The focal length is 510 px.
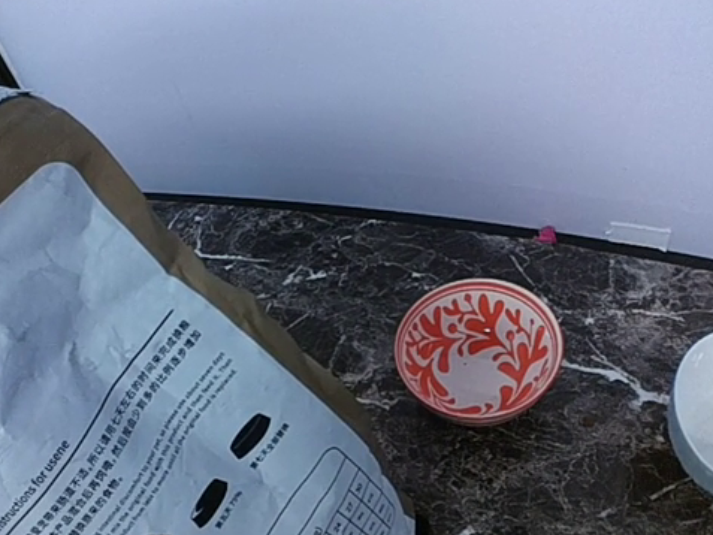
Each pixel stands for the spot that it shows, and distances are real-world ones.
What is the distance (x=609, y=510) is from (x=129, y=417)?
299 millimetres

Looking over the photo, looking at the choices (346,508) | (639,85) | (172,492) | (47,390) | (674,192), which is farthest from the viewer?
(674,192)

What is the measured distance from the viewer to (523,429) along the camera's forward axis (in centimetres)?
34.1

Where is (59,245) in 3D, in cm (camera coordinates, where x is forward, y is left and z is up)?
(13.8, 9.0, 0.8)

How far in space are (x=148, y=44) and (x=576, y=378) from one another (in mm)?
551

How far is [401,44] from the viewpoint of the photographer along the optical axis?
42.2 centimetres

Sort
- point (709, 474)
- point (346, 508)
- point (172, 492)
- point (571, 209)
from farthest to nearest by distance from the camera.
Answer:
1. point (571, 209)
2. point (709, 474)
3. point (346, 508)
4. point (172, 492)

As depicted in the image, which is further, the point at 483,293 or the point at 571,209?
the point at 571,209

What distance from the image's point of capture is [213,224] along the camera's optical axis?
0.595 meters

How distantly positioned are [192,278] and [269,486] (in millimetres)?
80

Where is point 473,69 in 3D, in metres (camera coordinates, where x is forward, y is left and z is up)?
(0.414, -0.101, 0.171)

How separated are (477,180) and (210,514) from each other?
0.416 m

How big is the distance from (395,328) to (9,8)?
26.38 inches

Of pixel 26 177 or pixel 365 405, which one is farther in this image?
pixel 365 405

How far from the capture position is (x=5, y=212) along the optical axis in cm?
12.3

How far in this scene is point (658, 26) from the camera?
316mm

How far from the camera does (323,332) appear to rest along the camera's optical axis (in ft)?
1.456

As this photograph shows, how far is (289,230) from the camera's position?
1.821ft

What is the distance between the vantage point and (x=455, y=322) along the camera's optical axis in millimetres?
383

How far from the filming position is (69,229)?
0.141m

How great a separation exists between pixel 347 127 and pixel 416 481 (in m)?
0.343

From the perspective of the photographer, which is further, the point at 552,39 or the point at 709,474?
the point at 552,39

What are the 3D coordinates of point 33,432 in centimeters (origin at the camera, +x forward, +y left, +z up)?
(11.9, 9.1, -4.6)
